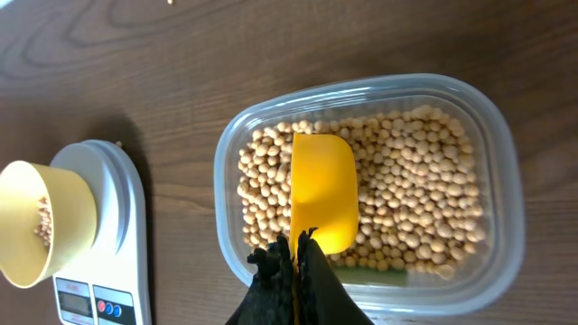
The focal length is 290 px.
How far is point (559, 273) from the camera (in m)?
0.171
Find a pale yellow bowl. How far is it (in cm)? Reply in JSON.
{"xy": [31, 262], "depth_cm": 30.2}
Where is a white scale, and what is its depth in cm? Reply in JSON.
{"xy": [101, 283], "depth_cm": 31.8}
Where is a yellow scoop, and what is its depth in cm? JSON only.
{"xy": [323, 176], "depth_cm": 13.1}
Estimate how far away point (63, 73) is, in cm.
40.0
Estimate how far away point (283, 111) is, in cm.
17.8
